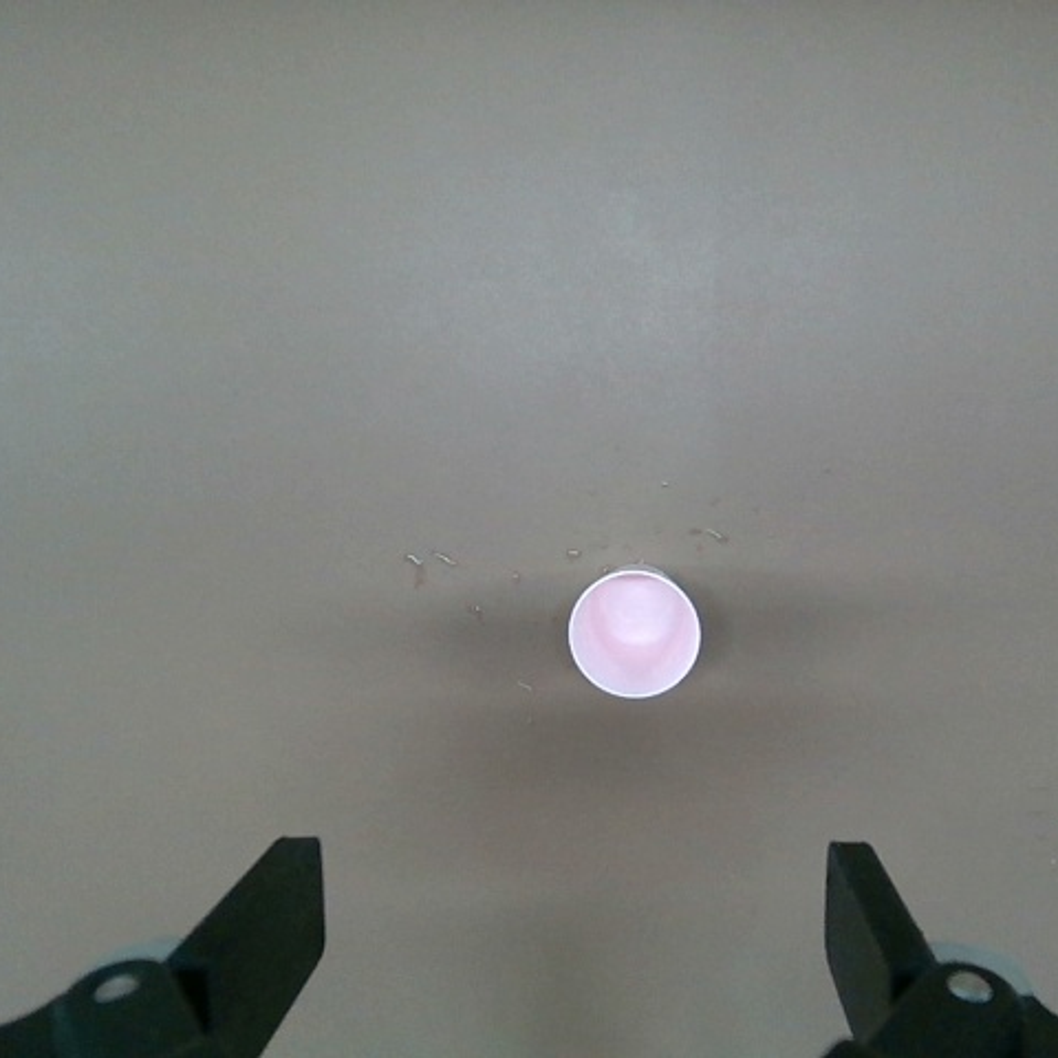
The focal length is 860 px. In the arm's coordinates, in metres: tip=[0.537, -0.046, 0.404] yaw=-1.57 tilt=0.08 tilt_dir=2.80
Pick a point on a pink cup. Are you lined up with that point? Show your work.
Pink cup: at (633, 627)
Where the gripper would land: (634, 528)
Gap right in the picture ≈ -0.002 m
Gap up in the picture ≈ -0.064 m
Picture right, in the arm's axes = (cos(yaw), sin(yaw)) = (cos(-1.57), sin(-1.57)) = (0.001, -1.000)
Picture up, in the arm's axes = (-sin(yaw), cos(yaw)) = (1.000, 0.001)
Move = gap right × picture right + gap up × picture up = -0.002 × (0.001, -1.000) + (-0.064) × (1.000, 0.001) = (-0.064, 0.002) m
New position = tip + move = (0.537, -0.046) + (-0.064, 0.002) = (0.473, -0.044) m
Distance to move = √((-0.064)² + 0.002²) = 0.064 m
Lined up (within 0.02 m)? 0.064 ≥ 0.02, so no
